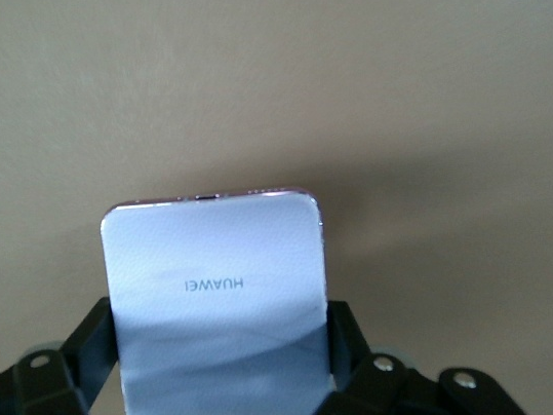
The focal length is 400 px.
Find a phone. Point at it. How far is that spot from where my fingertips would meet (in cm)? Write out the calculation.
Where the fingertips would meet: at (227, 314), depth ~ 16.4 cm
Phone: at (218, 284), depth ~ 13.7 cm
Forward = object depth - fingertip depth = 13.7 - 16.4 = -2.7 cm
Right of the fingertips ~ -0.2 cm
Down from the fingertips ~ -2.0 cm
Total distance = sqrt(forward**2 + right**2 + down**2) = sqrt((-2.7)**2 + (-0.2)**2 + (-2.0)**2) = 3.4 cm
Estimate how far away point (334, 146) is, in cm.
19.1
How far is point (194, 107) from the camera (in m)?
0.187
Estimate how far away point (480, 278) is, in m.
0.199
